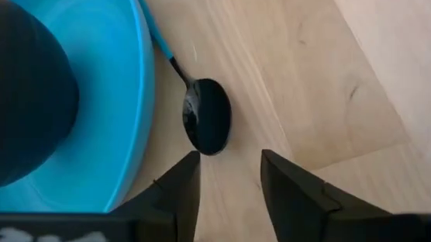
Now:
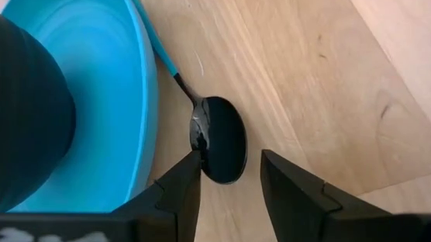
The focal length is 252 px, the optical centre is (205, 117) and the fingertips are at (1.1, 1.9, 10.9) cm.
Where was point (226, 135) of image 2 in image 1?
[213, 112]
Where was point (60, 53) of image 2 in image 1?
[65, 37]
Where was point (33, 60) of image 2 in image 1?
[41, 45]
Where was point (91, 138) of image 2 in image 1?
[92, 118]
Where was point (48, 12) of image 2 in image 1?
out of view
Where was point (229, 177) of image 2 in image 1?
[215, 147]
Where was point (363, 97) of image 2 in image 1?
[334, 79]
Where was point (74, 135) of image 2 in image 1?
[77, 115]
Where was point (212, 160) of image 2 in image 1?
[200, 136]
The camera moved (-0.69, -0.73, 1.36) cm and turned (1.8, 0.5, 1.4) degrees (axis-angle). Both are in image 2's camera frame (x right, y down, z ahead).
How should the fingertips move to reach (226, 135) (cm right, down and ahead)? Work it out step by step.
Match in image 1: (213, 112)
Lens distortion: small
Without the rotation = (213, 112) rotated by (-1.8, -0.5, -1.4) degrees = (211, 120)
Disparity in x = 211 - 226 = -15 px
Pixels from centre = 211 - 205 = 6 px
Depth = (focal length × move right - pixels from centre × move ahead) / disparity = (252 × (-0.69) - 6 × 1.36) / (-15) = (-173.88 - 8.16) / (-15) = -182.04 / (-15) = 12.1 cm
Right of the camera = (x - centre x) × depth / focal length = (226 - 205) × 12.1 / 252 = 1.0 cm
Down from the camera = (y - centre y) × depth / focal length = (135 - 117) × 12.1 / 252 = 0.9 cm
From the fingertips = (right, down, depth) - fingertips = (1.0, 0.9, 12.1) - (1.1, 1.9, 10.9) = (-0.1, -1.0, 1.2) cm
Between the fingers? maybe
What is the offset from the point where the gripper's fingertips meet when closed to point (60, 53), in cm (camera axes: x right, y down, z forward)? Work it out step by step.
Match in image 1: (65, 37)
Lens distortion: small
Without the rotation = (65, 37) rotated by (-1.8, -0.5, -1.4) degrees = (62, 49)
Disparity in y = 49 - 53 = -4 px, too small to triangulate
Estimated depth ≈ 22.4 cm
Right of the camera ≈ -13.0 cm
Down from the camera ≈ -5.8 cm
From the fingertips = (right, down, depth) - fingertips = (-13.0, -5.8, 22.4) - (1.1, 1.9, 10.9) = (-14.1, -7.7, 11.5) cm
Between the fingers? no
